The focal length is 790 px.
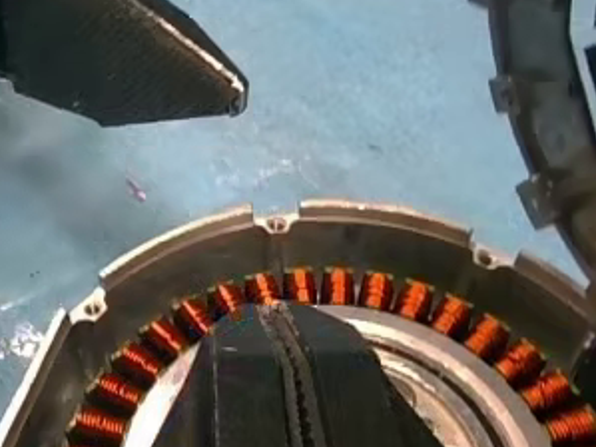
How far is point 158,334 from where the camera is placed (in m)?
0.12

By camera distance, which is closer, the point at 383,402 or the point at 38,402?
the point at 383,402

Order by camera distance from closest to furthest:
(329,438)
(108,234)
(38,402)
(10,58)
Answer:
(329,438) → (38,402) → (10,58) → (108,234)

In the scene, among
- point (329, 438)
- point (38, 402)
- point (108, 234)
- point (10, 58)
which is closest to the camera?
point (329, 438)

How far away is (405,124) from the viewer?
0.675 ft

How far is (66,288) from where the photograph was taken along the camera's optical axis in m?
0.17

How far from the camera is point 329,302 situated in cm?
13.3

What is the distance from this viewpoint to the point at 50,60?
13.5cm

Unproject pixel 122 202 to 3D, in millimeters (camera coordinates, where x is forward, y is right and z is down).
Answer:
(184, -42, -5)

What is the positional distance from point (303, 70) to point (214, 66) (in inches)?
4.14

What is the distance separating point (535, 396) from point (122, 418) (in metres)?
0.06

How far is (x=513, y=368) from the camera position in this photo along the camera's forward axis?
0.410ft

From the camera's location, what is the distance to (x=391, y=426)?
75 millimetres

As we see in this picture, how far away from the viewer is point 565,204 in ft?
0.40

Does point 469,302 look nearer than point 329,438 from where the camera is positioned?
No

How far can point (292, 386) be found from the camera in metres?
0.08

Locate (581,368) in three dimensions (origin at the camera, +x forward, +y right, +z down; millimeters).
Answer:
(127, 43, 22)

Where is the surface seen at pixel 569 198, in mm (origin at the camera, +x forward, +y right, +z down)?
(122, 39, -4)

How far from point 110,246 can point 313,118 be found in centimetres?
6.5

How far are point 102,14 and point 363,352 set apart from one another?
0.07m

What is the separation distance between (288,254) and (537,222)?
40 mm

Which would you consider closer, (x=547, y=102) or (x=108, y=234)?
(x=547, y=102)

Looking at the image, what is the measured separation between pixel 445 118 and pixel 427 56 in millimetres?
27
